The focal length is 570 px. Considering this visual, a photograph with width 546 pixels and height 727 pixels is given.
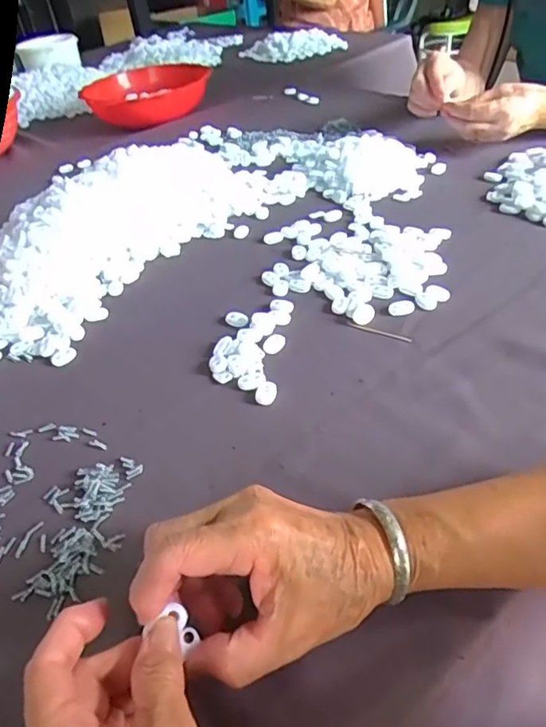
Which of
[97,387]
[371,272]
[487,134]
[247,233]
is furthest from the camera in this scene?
[487,134]

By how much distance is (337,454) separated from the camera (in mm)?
406

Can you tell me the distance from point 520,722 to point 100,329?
451mm

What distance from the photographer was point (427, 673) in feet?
0.944

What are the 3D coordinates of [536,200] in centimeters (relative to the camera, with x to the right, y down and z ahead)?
(28.9, -17.9, 62.8)

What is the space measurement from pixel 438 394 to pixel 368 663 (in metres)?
0.209

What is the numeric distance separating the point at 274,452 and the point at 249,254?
285 millimetres

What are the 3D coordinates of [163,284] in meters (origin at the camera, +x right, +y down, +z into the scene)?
(-0.118, -0.085, 0.613)

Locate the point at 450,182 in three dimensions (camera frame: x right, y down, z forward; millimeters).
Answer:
(222, -226, 712)

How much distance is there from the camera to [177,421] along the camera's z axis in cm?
43.9

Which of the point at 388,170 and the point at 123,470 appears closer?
the point at 123,470

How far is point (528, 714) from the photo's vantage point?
33.4 centimetres

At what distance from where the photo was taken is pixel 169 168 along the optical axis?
764 mm

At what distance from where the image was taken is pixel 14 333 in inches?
21.41

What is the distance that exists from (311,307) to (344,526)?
0.933 feet

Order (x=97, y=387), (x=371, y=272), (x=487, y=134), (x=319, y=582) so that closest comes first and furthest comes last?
(x=319, y=582) < (x=97, y=387) < (x=371, y=272) < (x=487, y=134)

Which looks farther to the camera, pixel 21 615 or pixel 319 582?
pixel 21 615

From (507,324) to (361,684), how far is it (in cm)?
31.7

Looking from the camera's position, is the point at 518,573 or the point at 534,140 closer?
the point at 518,573

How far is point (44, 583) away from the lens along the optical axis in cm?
34.8

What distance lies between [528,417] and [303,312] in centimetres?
21.6

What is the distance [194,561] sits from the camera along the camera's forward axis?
253 millimetres

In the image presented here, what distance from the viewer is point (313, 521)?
0.280 metres
